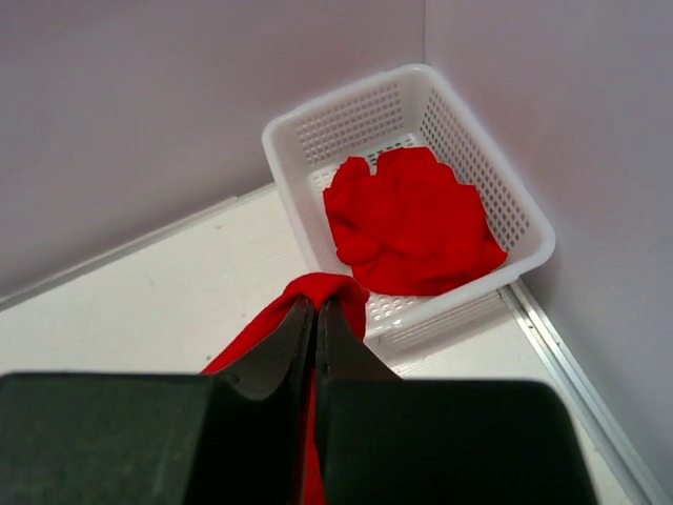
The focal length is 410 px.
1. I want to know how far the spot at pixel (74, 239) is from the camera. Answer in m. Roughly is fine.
Roughly 0.63 meters.
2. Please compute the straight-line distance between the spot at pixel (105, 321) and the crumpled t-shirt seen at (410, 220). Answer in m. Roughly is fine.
I'd say 0.48 meters.
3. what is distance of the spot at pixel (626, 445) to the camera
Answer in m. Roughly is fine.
Estimated at 0.45 meters.
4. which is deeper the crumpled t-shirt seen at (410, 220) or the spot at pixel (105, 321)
The spot at pixel (105, 321).
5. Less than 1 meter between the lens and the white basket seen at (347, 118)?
yes
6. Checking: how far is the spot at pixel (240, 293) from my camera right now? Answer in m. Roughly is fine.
Around 0.60 meters.
